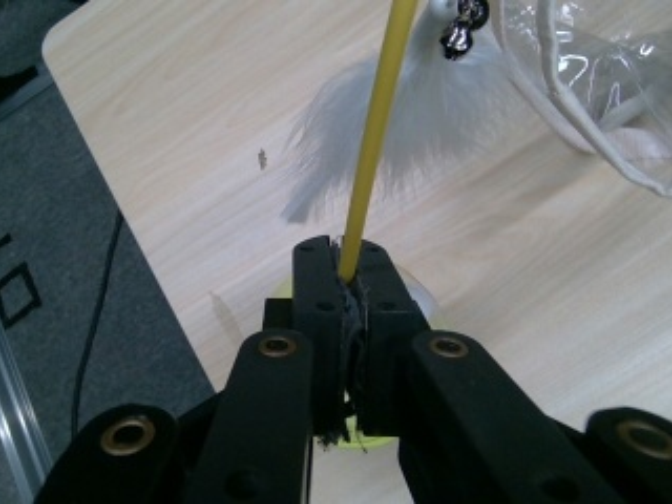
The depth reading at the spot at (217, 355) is 30.8 centimeters.
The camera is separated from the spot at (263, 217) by 32.3 centimeters.
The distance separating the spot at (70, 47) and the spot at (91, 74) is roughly 3.7 centimeters.
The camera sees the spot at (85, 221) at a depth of 102.7 centimeters.
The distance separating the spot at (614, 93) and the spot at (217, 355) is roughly 30.7 centimeters.
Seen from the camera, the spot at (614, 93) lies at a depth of 30.0 centimeters.
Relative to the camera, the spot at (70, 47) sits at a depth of 37.1 centimeters.
